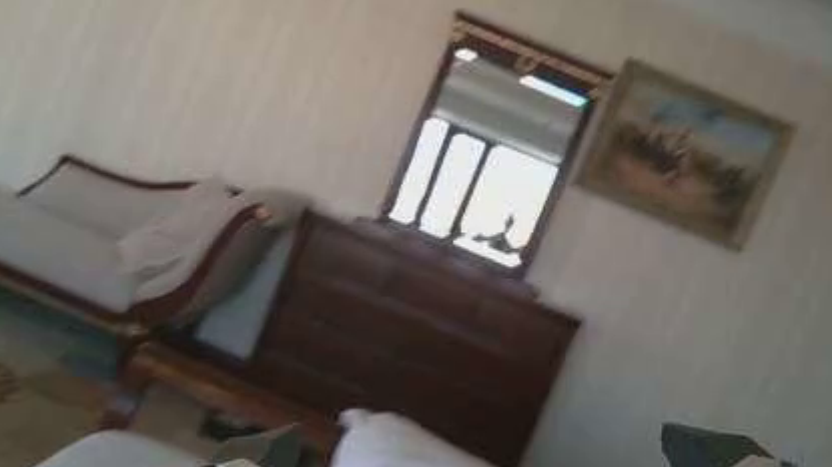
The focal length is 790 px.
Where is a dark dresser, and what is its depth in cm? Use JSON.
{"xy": [385, 323], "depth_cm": 307.3}
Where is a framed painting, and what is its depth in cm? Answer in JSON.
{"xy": [688, 157], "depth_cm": 345.2}
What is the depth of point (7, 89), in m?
3.50
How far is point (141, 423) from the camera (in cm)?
261.4
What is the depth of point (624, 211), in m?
3.48
